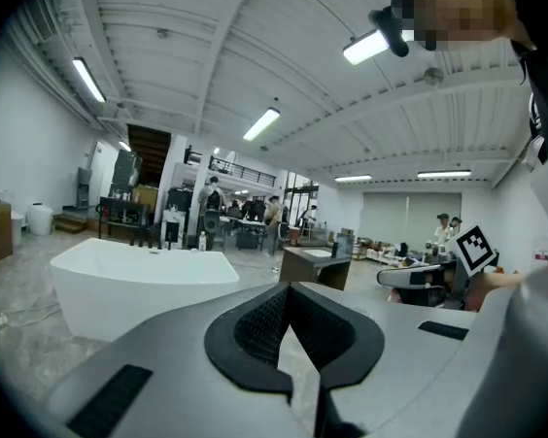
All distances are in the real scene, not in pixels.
The distance of the spot at pixel (403, 201) from the spot at pixel (336, 143) is about 3.06m.
The spot at pixel (274, 129) is at a depth of 2.82m.
The spot at pixel (403, 201) appears at a camera distance of 3.64m.
